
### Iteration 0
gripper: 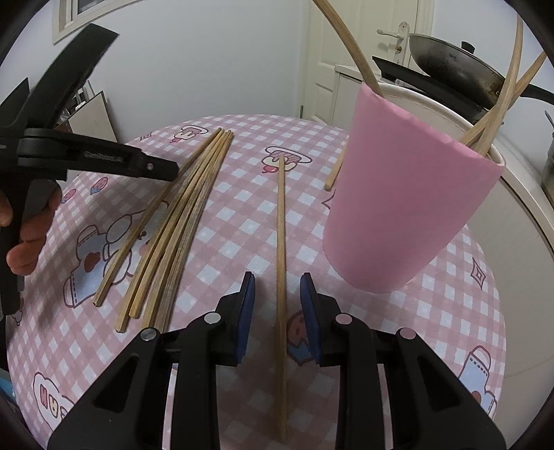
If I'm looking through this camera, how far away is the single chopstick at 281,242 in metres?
0.150 meters.

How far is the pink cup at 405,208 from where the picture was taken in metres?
0.076 meters.

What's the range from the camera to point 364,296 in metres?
0.126 meters.


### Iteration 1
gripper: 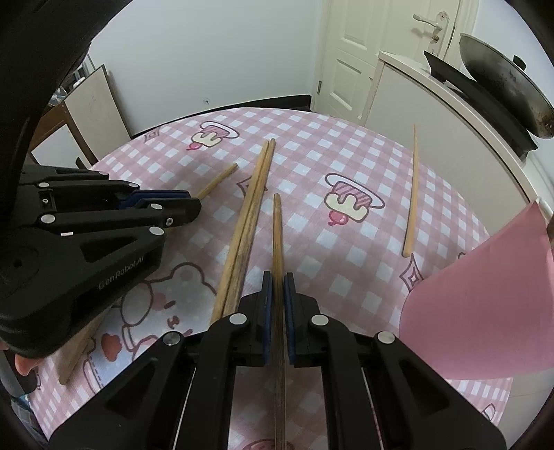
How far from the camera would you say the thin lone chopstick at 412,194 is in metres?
0.167 meters.


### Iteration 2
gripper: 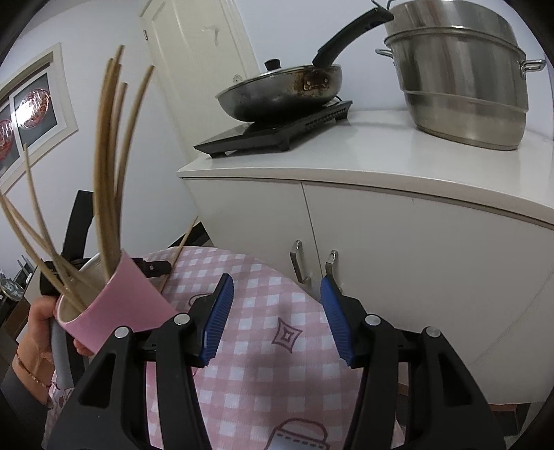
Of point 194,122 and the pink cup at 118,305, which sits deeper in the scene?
Point 194,122.

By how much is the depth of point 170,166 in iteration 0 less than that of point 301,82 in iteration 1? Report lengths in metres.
1.138 meters.

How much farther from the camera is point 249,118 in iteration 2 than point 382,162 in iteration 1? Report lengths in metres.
0.254 meters.

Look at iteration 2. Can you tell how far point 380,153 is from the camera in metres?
0.237 meters.

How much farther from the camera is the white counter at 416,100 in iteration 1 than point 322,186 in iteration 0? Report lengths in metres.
0.089 meters.

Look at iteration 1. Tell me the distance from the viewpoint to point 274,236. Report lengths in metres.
0.142 meters.

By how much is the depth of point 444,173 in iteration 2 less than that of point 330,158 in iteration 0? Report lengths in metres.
0.061 meters.

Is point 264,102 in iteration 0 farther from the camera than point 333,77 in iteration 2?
Yes.

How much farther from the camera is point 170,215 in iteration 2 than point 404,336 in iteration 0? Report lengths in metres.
1.462 meters.

